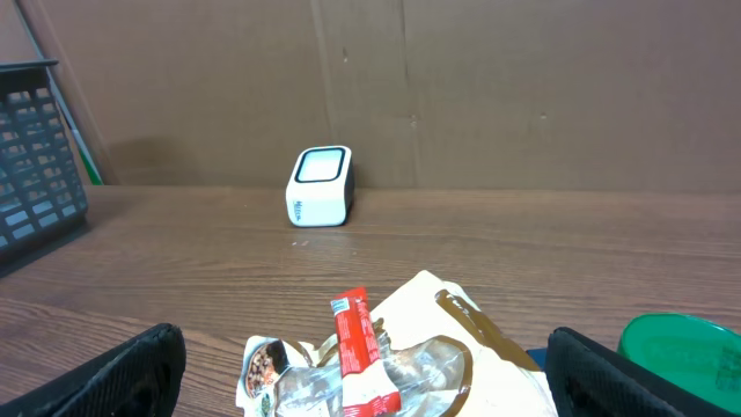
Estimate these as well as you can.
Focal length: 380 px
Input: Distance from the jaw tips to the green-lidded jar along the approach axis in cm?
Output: 8.4 cm forward.
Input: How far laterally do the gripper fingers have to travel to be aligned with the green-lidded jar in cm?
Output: Looks like 16.8 cm to the right.
